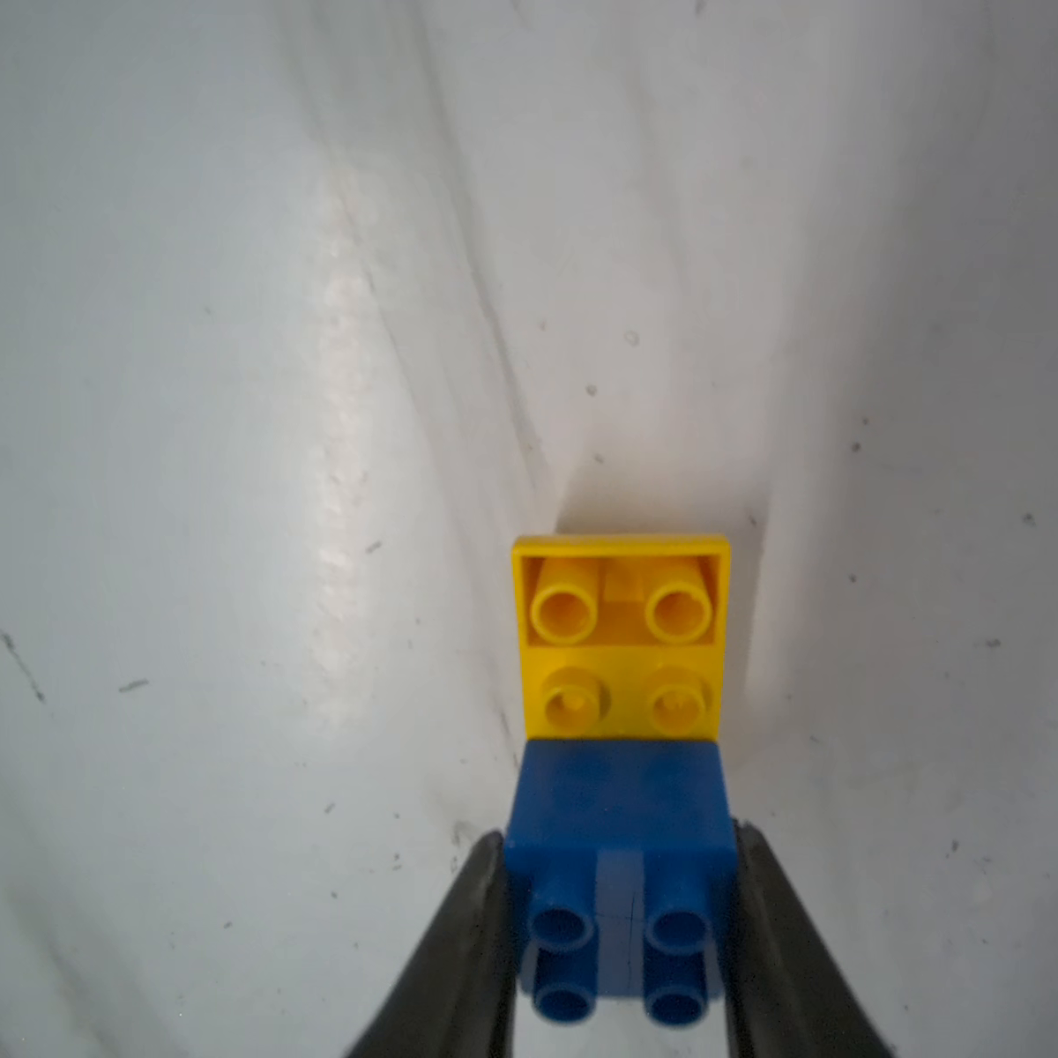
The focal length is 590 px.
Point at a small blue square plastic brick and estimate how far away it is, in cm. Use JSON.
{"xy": [619, 839], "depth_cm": 7.7}
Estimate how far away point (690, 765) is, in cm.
8.9
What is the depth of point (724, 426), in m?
0.103
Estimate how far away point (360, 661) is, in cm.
11.2
